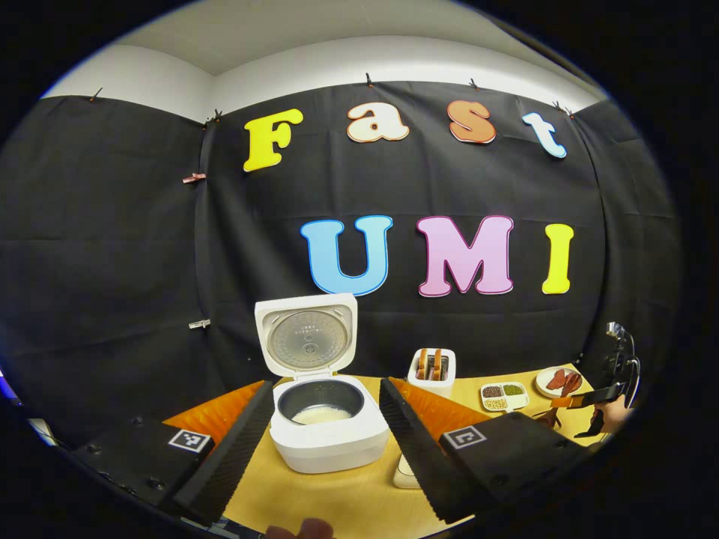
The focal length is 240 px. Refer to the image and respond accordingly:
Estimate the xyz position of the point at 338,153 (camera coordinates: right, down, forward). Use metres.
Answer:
(-0.063, -0.508, 0.827)

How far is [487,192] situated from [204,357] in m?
1.41

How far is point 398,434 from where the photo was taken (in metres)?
0.10

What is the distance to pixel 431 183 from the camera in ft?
2.57

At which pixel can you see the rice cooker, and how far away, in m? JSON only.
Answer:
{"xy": [329, 438], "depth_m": 0.326}

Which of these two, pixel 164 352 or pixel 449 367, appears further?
pixel 164 352

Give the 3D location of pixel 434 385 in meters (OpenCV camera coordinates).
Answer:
(0.198, 0.323, 0.515)

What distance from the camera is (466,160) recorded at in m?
0.75

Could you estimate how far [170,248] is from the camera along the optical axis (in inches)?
29.84

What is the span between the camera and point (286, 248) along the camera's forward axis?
2.966ft

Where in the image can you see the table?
(356,501)

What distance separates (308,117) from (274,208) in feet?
1.63

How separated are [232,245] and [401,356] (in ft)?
2.85

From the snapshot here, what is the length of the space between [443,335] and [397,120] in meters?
0.95

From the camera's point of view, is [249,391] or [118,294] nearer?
[249,391]

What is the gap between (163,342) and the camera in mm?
669

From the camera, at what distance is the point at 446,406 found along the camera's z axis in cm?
10.1

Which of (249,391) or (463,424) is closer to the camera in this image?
(463,424)

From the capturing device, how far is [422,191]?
31.31 inches
